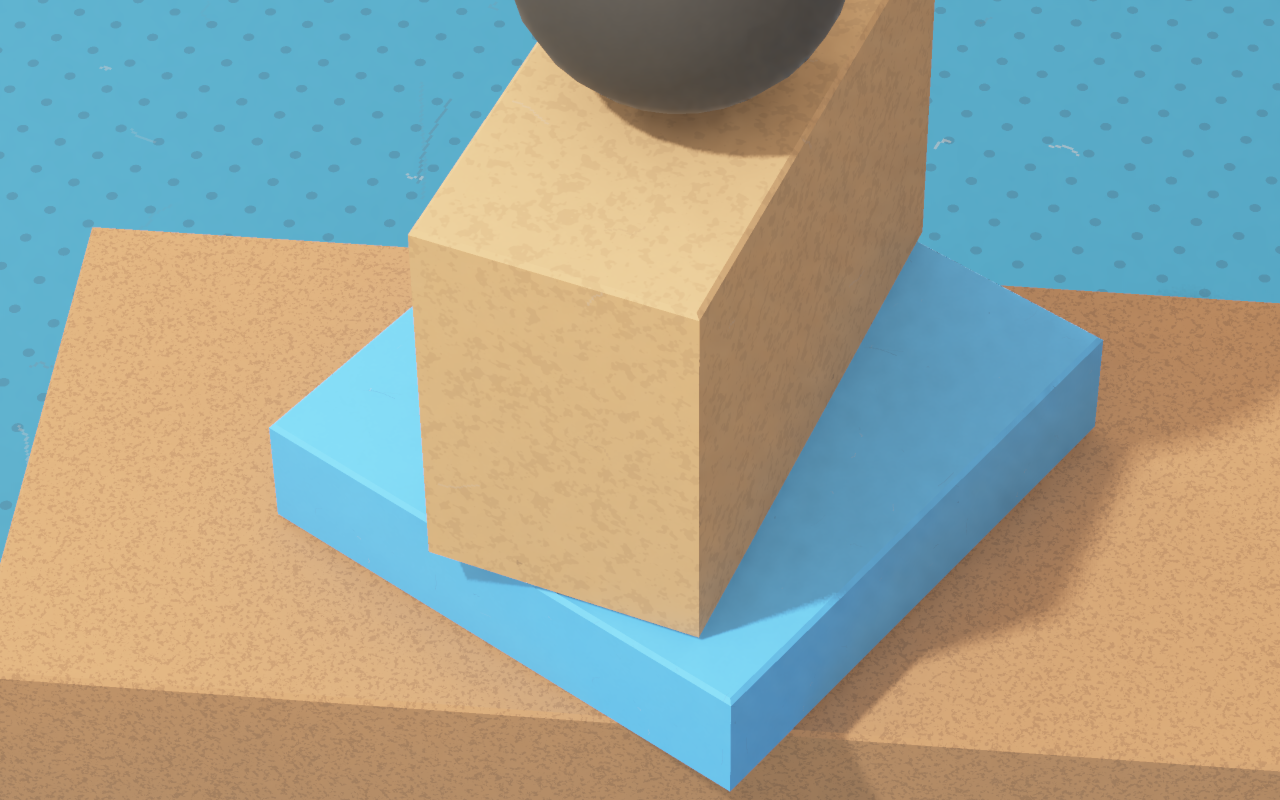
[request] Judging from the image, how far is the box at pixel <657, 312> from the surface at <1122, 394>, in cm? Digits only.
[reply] 15.1
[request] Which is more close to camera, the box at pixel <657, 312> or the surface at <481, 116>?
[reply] box at pixel <657, 312>
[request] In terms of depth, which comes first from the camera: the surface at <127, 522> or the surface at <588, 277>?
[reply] surface at <588, 277>
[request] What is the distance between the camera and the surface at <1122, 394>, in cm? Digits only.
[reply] 78.7
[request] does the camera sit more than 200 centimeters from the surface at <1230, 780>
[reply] Nope.
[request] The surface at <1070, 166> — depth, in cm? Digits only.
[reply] 92.9
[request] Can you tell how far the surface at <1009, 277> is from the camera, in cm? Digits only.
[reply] 90.5
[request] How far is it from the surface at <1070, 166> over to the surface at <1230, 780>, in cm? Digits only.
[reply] 23.1
